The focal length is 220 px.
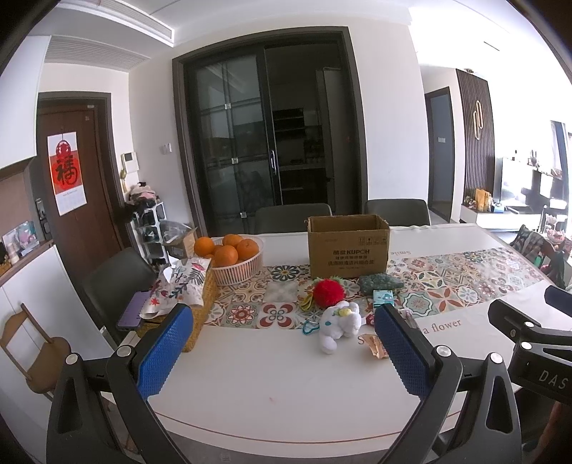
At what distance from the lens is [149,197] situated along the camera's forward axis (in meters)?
1.735

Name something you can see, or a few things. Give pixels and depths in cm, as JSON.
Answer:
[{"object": "white plush toy", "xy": [340, 325], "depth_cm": 41.7}]

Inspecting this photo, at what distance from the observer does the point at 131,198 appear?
5.460 ft

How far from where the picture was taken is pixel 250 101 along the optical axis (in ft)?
5.137

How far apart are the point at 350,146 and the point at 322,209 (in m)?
1.112

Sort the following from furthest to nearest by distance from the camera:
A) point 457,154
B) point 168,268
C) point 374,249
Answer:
point 457,154, point 374,249, point 168,268

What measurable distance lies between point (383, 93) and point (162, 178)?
6.885 ft

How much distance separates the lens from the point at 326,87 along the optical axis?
156.0 centimetres

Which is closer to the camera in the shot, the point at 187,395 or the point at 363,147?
the point at 187,395

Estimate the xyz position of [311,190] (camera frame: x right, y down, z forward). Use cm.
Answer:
(26.8, -50.7, 207.5)

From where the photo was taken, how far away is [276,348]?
17.01 inches

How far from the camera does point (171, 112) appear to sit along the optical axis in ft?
5.064

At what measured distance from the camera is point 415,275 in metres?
0.594

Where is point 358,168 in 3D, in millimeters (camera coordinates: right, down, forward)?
(624, -615, 1675)

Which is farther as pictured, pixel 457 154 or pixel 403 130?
pixel 457 154

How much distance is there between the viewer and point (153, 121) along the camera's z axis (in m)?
1.582

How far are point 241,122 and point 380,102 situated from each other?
117.3cm

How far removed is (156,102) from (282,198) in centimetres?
161.0
